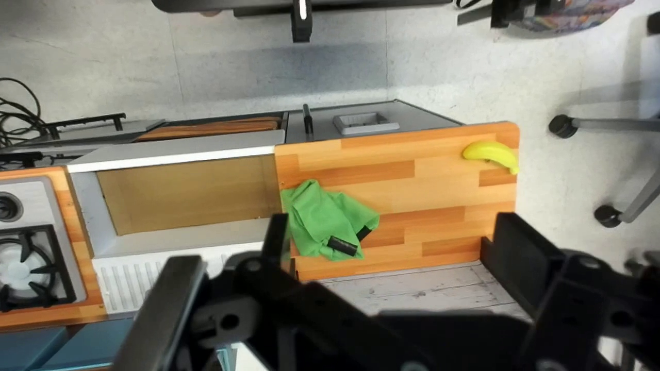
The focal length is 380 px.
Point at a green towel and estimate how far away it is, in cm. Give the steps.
Pixel: (326, 214)
Opposite edges: (283, 206), (357, 239)
Size in pixels = √((357 - 283)² + (239 - 206)²) = 81 px
Actual size ≈ 13.2 cm
Distance = focal length · actual size / size in pixels = 380 · 13.2 / 81 = 61.9 cm
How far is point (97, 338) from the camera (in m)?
0.599
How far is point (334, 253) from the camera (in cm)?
62.2
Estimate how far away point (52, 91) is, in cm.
109.6
